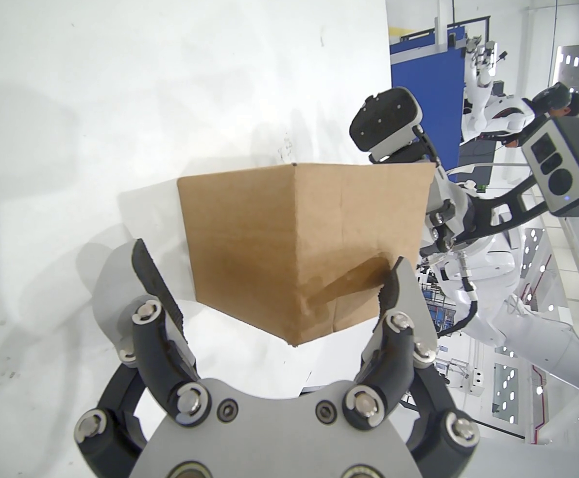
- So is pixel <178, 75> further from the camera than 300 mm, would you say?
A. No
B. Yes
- A.
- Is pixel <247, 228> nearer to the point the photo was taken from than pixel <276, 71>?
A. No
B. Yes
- B.
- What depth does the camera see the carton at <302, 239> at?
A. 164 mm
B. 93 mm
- B.
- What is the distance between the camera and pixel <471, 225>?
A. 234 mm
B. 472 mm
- A.
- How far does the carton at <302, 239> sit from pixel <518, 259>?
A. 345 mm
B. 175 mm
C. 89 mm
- A.
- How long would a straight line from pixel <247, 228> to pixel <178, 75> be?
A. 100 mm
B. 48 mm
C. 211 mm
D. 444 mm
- A.
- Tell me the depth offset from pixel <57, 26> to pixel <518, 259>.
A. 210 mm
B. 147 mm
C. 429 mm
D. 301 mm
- A.
